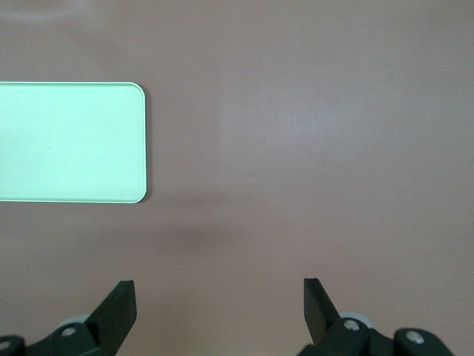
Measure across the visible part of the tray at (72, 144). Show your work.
True size ≈ 26.7 cm
Edge pixels: (72, 201), (73, 82)
Size in the image = √((73 - 72)² + (201 - 82)²) = 119 px
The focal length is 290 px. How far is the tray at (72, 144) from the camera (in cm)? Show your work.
Depth = focal length × true size / size in the image = 290 × 26.7 / 119 = 65.1 cm
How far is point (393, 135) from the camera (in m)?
0.616
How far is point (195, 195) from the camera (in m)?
0.645
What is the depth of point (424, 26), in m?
0.593
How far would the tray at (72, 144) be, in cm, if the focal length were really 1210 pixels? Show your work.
Depth = focal length × true size / size in the image = 1210 × 26.7 / 119 = 271.5 cm
